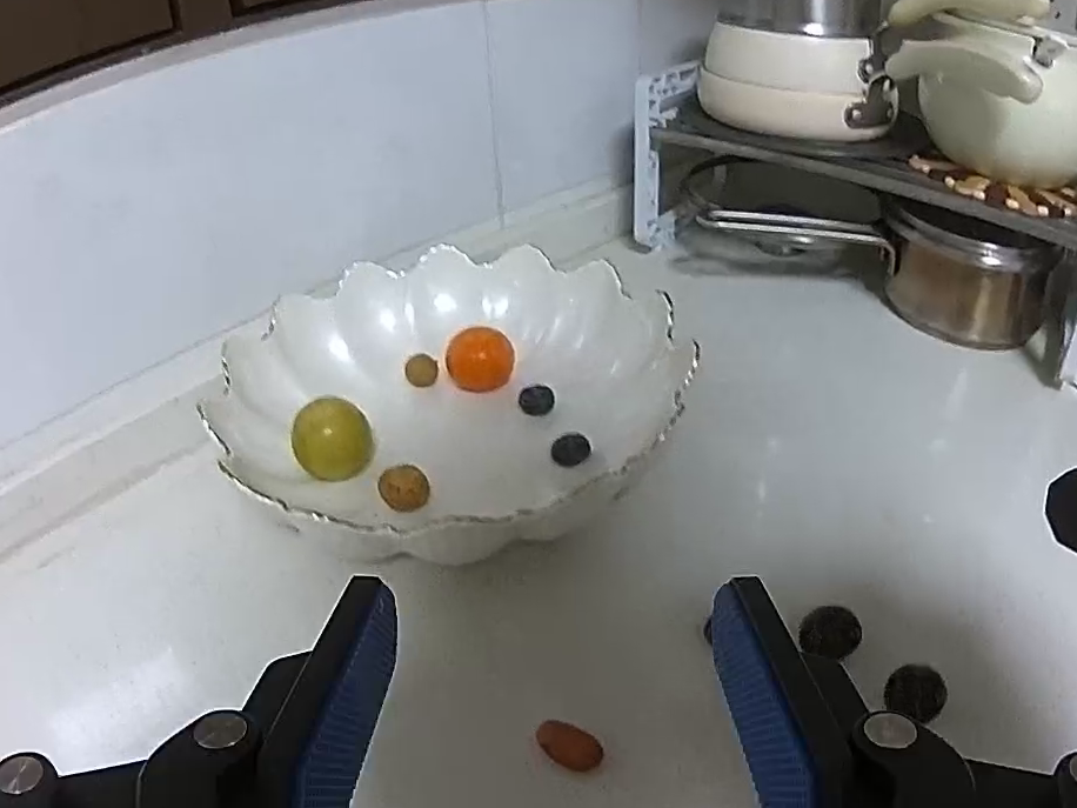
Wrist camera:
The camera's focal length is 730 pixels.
The side of the image the white scalloped bowl at (610, 354) must move toward to reach the dark berry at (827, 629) is the right.
Against the white scalloped bowl at (610, 354), in depth from the camera, the dark berry is closer.
The dark berry, when compared with the yellow-green fruit at (329, 439) in the photo, sits on the right.
